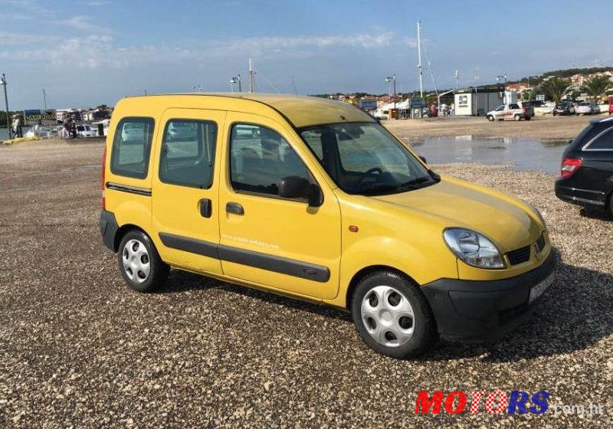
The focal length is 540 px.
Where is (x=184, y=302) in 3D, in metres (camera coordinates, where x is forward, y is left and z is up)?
(5.36, 1.20, -0.87)

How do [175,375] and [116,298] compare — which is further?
[116,298]

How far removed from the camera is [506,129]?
1422 inches

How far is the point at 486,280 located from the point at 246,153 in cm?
224

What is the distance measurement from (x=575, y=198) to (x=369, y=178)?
5.10 metres

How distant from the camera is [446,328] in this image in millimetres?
3748

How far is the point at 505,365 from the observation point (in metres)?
3.91

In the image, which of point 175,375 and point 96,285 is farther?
point 96,285

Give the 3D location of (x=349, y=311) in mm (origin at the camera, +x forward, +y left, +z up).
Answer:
(4254, -338, -758)

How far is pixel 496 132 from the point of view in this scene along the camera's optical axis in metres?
32.8

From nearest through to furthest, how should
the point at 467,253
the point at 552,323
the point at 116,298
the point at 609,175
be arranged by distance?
the point at 467,253
the point at 552,323
the point at 116,298
the point at 609,175

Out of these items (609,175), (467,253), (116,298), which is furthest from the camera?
(609,175)

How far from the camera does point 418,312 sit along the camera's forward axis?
3.80 meters

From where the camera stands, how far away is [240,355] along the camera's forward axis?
4.19m

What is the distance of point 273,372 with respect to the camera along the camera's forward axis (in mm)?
3910

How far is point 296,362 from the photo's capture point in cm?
404

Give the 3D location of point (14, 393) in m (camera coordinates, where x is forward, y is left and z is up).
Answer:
(3.76, 2.02, -1.24)

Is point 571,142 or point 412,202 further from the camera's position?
point 571,142

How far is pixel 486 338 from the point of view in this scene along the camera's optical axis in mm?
3725

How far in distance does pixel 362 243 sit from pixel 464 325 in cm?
91

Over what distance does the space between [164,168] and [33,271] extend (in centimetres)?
274

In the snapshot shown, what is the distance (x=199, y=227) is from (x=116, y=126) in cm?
173

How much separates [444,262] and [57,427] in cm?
268
